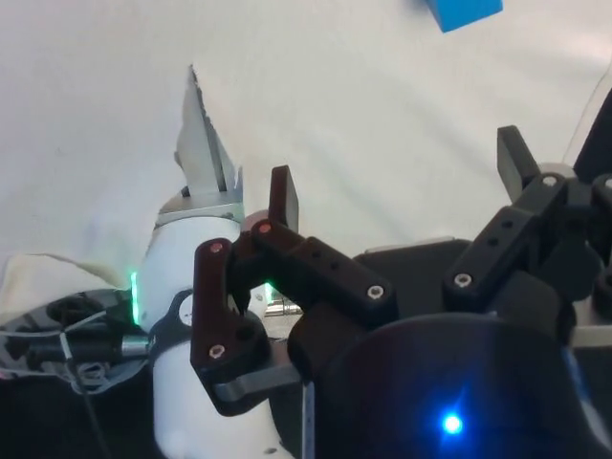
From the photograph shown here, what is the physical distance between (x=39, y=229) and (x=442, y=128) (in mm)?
442

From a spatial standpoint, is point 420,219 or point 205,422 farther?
point 420,219

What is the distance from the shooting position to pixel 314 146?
0.601 m

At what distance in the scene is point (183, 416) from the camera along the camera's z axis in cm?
53.0

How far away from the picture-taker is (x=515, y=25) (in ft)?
1.724

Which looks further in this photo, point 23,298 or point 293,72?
point 23,298

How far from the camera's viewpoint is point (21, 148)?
1.776 ft

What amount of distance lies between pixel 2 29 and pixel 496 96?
17.58 inches

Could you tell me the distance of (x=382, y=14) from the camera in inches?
19.46

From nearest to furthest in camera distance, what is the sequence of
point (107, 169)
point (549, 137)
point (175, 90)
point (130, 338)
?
point (175, 90), point (107, 169), point (549, 137), point (130, 338)

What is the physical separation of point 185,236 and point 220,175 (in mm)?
75

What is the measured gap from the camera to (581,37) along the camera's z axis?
0.547 meters

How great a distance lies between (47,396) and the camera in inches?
35.46

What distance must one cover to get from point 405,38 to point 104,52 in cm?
25.6

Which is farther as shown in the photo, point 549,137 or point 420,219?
point 420,219

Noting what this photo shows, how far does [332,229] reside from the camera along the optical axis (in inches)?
28.31

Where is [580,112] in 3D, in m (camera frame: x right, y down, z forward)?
(0.291, -0.136, 0.625)

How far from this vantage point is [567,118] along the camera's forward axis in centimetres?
62.8

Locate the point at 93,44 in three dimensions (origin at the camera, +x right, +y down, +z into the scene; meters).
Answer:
(-0.172, -0.157, 0.471)

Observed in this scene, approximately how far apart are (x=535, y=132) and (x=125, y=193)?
1.452ft

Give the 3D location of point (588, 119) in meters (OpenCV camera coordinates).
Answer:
(0.304, -0.131, 0.635)

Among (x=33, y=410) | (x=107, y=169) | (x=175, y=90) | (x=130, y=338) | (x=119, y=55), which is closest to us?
(x=119, y=55)

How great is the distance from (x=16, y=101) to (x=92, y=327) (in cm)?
35.0
